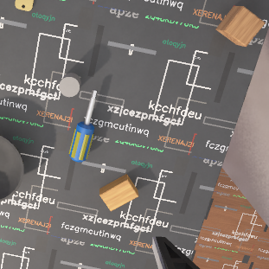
Query: Tell me the distance from the camera to the spot at (92, 68).
Result: I'd say 423 millimeters.
Query: What's the distance from my viewpoint to the spot at (214, 176)?
Result: 485 millimeters or so.
Query: Any idea how far the screwdriver at (83, 134) is from the spot at (92, 68)?
Result: That's roughly 81 millimeters.
